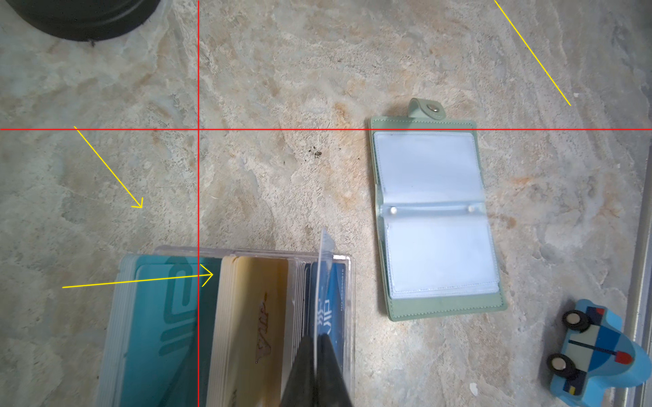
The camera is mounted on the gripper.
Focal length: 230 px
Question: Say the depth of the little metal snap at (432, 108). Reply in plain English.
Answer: Somewhere near 191 mm.

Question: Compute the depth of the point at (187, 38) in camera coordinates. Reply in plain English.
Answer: Roughly 191 mm from the viewpoint.

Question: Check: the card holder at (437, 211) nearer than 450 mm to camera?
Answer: yes

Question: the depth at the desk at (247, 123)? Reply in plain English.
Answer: About 187 mm from the camera.

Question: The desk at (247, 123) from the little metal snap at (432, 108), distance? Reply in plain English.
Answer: Roughly 155 mm.

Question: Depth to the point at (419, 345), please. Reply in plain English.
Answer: Estimated at 180 mm.

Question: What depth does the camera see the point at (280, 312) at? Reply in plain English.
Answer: About 142 mm.

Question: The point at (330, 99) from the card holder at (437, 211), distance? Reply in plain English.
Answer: Best guess: 129 mm.

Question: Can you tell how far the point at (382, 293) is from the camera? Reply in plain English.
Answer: That's 181 mm.

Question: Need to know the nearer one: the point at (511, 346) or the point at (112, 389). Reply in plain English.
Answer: The point at (112, 389) is nearer the lens.

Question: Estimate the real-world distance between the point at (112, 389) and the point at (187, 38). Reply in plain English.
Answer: roughly 228 mm

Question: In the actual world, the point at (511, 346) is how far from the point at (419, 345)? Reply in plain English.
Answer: Estimated: 85 mm.

